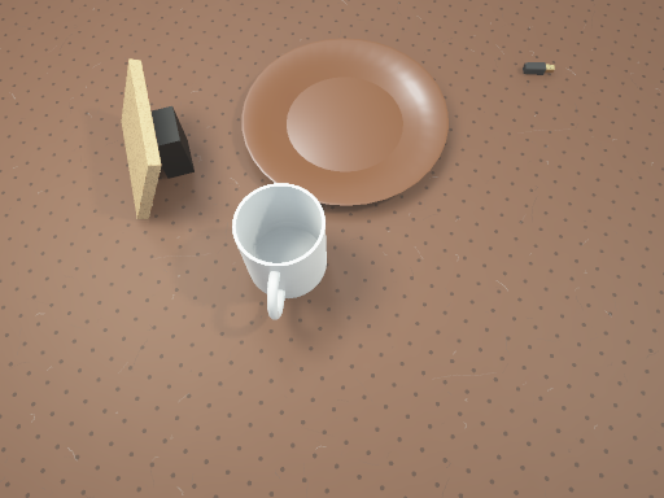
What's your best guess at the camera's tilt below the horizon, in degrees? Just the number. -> 66
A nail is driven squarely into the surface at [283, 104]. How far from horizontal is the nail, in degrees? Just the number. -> 73
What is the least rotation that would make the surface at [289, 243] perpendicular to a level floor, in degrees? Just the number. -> 90
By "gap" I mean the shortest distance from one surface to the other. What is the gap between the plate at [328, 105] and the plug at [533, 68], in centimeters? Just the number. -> 12.4
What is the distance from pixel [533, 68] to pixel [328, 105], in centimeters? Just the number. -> 27.3
